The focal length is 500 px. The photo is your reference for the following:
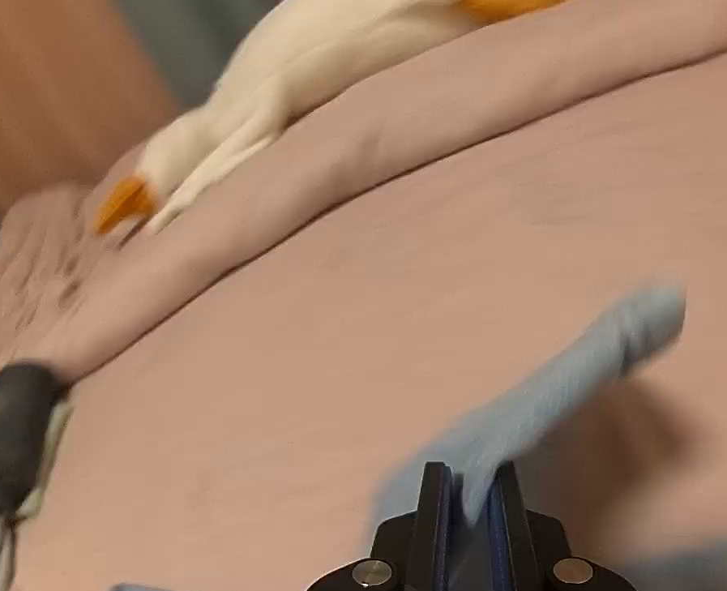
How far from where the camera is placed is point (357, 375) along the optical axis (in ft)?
1.12

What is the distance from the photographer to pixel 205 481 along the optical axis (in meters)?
0.35

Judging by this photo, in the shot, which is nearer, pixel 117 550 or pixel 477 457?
pixel 477 457

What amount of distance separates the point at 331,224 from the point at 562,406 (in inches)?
17.12

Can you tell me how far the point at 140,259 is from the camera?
63.2 cm

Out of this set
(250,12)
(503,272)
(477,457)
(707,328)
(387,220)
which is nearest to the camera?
(477,457)

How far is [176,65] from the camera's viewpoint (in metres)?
1.17

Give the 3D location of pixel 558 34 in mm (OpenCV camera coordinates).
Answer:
(201, -302, 481)

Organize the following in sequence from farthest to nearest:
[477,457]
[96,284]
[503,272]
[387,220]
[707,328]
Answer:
[96,284] → [387,220] → [503,272] → [707,328] → [477,457]

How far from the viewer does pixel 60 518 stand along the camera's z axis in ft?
1.47

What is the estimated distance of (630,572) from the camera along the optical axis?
155 mm

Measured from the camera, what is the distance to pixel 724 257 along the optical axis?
23.8cm

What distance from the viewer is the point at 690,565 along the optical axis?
14.2 centimetres

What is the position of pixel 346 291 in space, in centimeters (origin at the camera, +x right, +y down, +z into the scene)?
(-1.4, -0.3, 42.3)

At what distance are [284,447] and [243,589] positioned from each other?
10.2cm

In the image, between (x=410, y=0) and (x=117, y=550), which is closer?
(x=117, y=550)

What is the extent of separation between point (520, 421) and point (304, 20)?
68.8 centimetres

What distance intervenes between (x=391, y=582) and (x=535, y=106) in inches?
19.85

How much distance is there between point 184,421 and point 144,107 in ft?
3.66

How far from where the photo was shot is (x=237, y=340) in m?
0.47

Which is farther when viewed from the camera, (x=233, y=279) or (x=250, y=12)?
(x=250, y=12)

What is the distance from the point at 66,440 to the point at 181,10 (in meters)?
1.05

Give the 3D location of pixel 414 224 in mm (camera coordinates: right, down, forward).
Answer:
(44, -62, 441)
